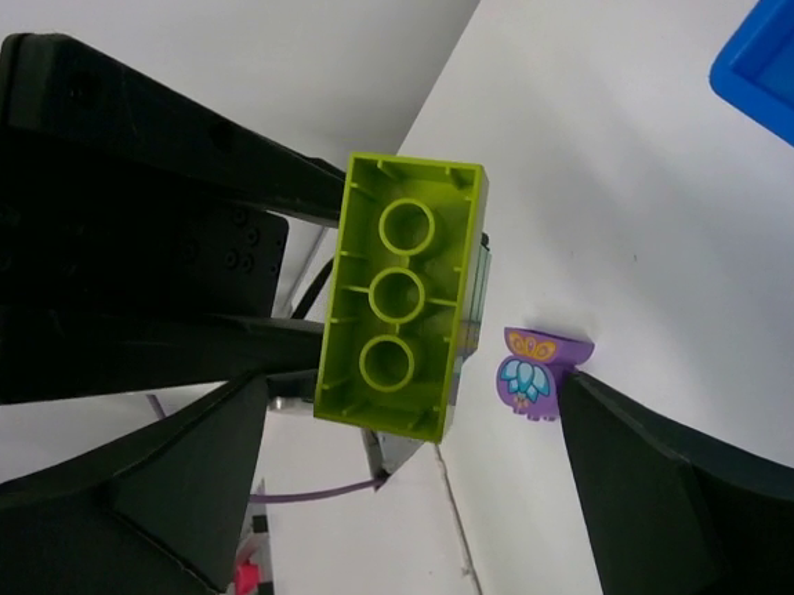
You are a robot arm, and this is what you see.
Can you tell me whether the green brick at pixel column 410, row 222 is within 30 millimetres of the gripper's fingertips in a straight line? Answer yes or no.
no
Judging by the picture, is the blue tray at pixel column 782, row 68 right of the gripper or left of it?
right
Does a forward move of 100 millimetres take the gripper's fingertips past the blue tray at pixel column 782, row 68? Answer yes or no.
no
